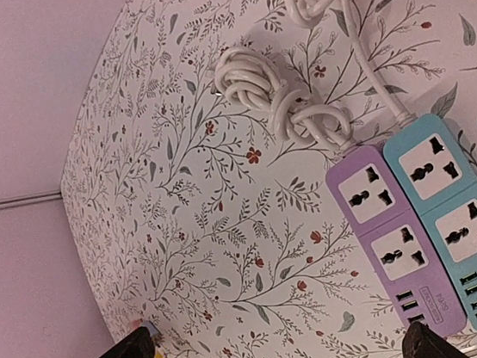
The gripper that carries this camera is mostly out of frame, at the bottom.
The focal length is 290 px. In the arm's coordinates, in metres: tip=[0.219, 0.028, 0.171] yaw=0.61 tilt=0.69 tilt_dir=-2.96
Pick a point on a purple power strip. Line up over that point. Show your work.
Purple power strip: at (386, 224)
Spot straight below the gripper: (389, 241)
Offset right in the image: about -0.003 m
Offset up in the image: about 0.012 m
Image right, in the arm's axes = (cos(yaw), sin(yaw)) = (cos(0.61), sin(0.61)) = (0.820, 0.573)
Image up, in the arm's axes = (-sin(yaw), cos(yaw)) = (-0.573, 0.820)
Move = offset right * image right + offset up * image up = -0.003 * (0.820, 0.573) + 0.012 * (-0.573, 0.820) = (-0.009, 0.008) m
Target = tip + move = (0.219, 0.028) + (-0.009, 0.008) = (0.210, 0.036) m
Distance to move = sqrt((-0.009)^2 + 0.008^2) = 0.012 m
Lined up before moving (within 0.02 m)? 0.012 < 0.02, so yes
